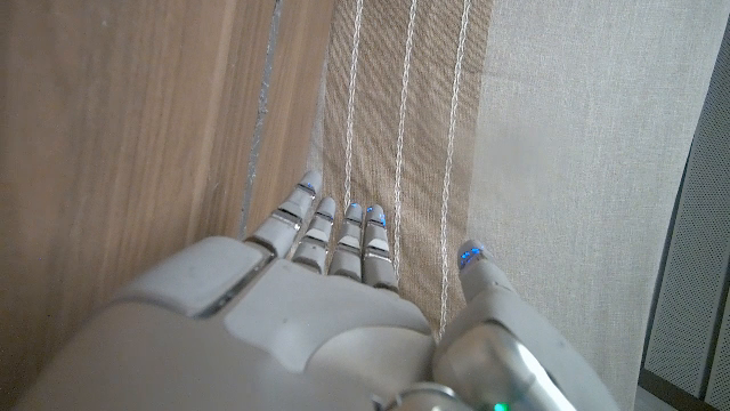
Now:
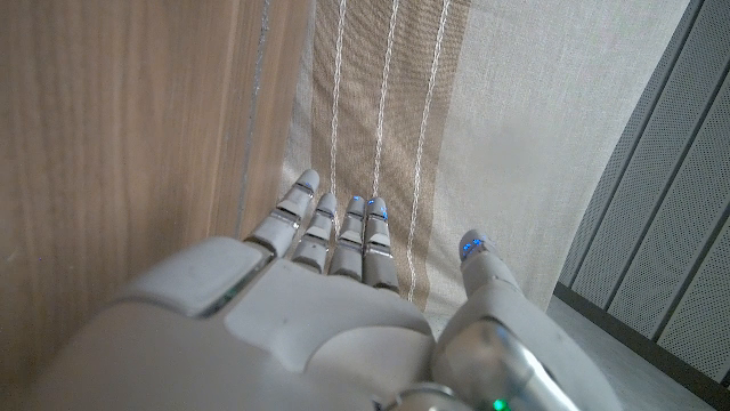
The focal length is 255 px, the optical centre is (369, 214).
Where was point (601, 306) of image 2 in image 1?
[695, 394]
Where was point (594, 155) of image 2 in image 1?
[651, 212]
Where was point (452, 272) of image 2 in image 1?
hidden
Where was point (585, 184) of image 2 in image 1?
[648, 246]
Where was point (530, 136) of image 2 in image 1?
[570, 196]
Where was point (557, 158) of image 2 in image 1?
[606, 218]
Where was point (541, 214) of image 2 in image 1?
[599, 285]
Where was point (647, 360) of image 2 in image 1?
out of view
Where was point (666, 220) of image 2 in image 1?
out of view
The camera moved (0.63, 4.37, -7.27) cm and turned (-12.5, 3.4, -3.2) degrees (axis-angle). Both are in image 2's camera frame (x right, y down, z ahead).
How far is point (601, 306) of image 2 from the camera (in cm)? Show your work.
Match in image 1: (695, 394)
Lens distortion: small, but non-square pixels can throw off triangulation
Estimated depth ≈ 119.7 cm
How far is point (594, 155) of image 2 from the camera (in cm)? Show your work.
Match in image 1: (651, 212)
Lens distortion: small
With the camera's turn undone = (651, 212) rotated by (12.5, -3.4, 3.2) degrees = (625, 172)
Disparity in x = 625 − 594 = 31 px
Pixels from centre = 625 − 369 = 256 px
Depth = (focal length × move right − pixels from centre × move ahead) / disparity = (255 × 0.63 − 256 × (-7.27)) / 31 = (160.65 − (-1861.12)) / 31 = 2021.77 / 31 = 65.2 cm
